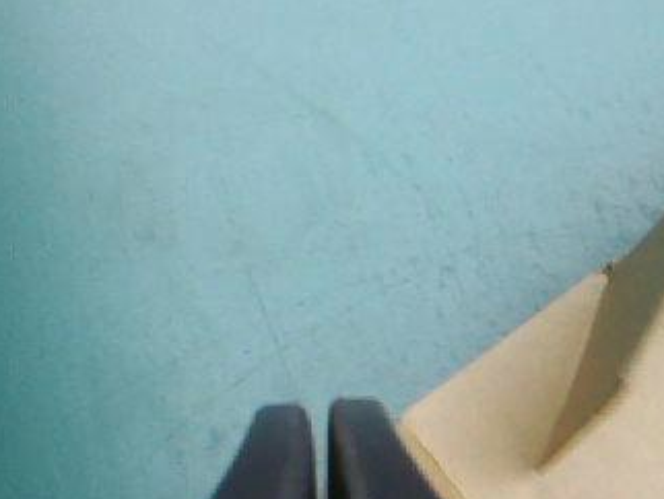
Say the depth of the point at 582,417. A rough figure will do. Looks like 0.35 m.
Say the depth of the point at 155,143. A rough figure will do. Looks like 0.39 m.
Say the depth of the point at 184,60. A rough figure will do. Looks like 0.41 m.
